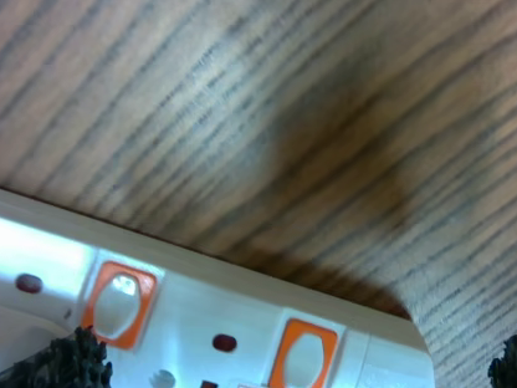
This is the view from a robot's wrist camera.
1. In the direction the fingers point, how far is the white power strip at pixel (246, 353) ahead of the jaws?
13 mm
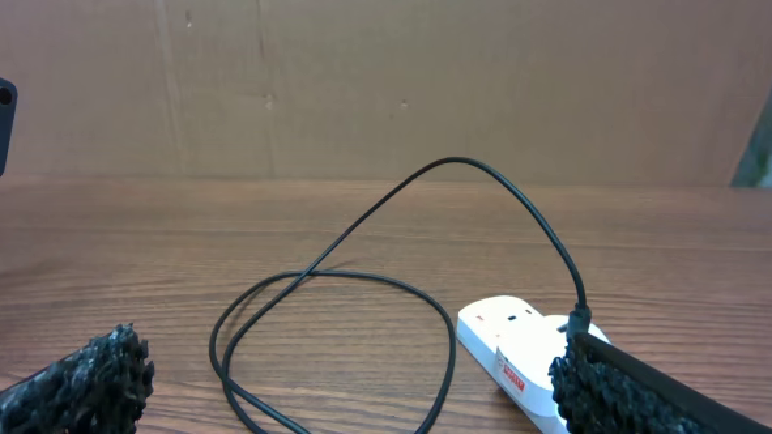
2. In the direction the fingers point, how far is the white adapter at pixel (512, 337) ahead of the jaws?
142 mm
